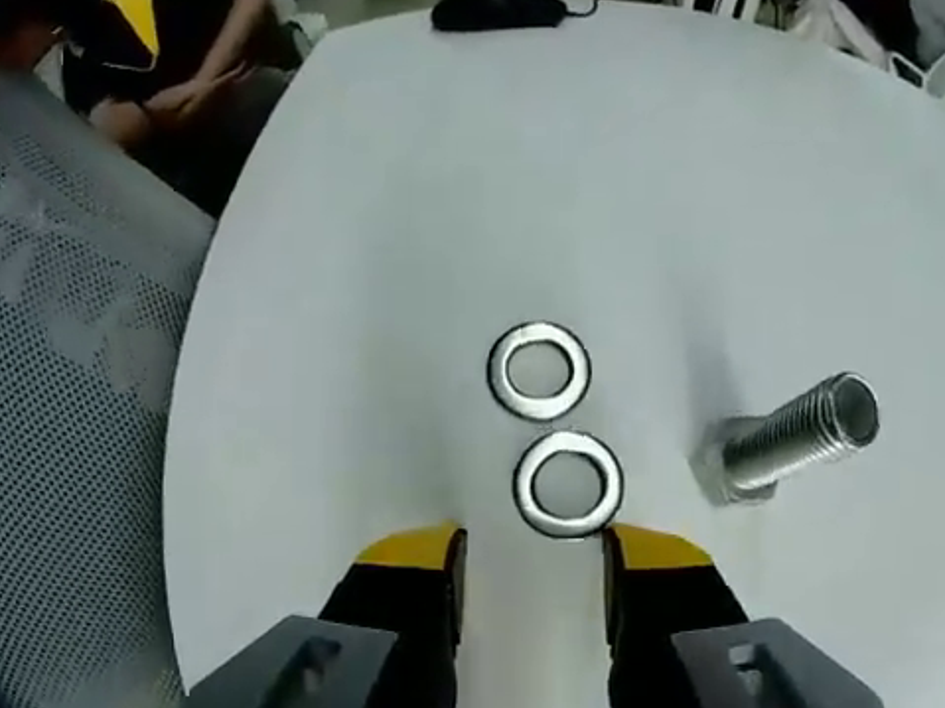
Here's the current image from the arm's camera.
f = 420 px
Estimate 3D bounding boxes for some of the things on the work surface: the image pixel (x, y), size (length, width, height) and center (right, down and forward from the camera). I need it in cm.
silver metal bolt: [837, 417]; [2.5, 2.3, 6.8]; [8.2, 2.8, 9.2] cm

